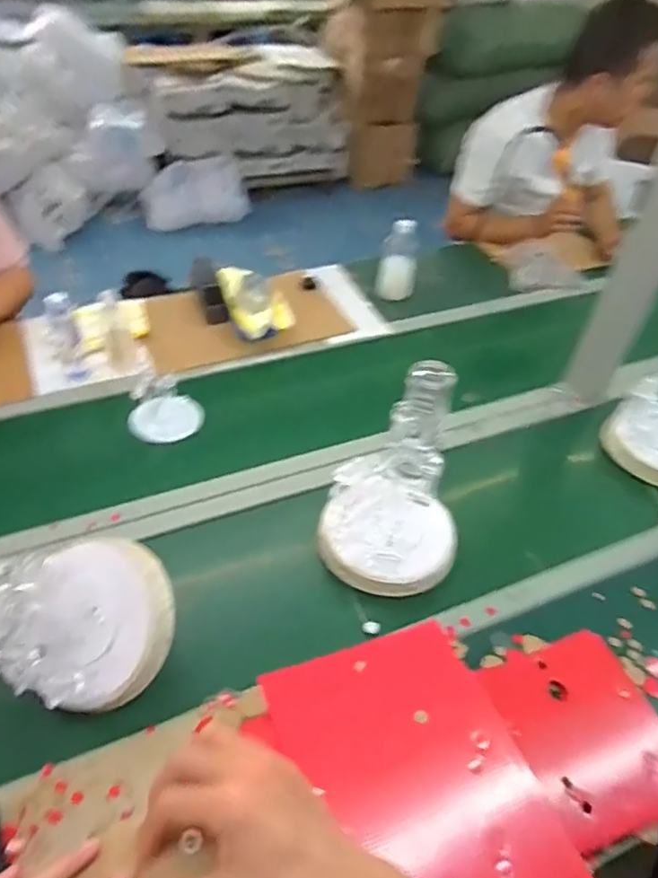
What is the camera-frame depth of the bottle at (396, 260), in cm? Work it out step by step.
Opposite edges: (405, 218), (391, 302)
Actual size across the line of sight ≈ 21.0 cm
Apparent size = sqrt((405 - 391)^2 + (302 - 218)^2) = 85 px
Focal length ≈ 580 px
Distance = focal length * actual size / apparent size = 580 * 21.0 / 85 = 143.3 cm
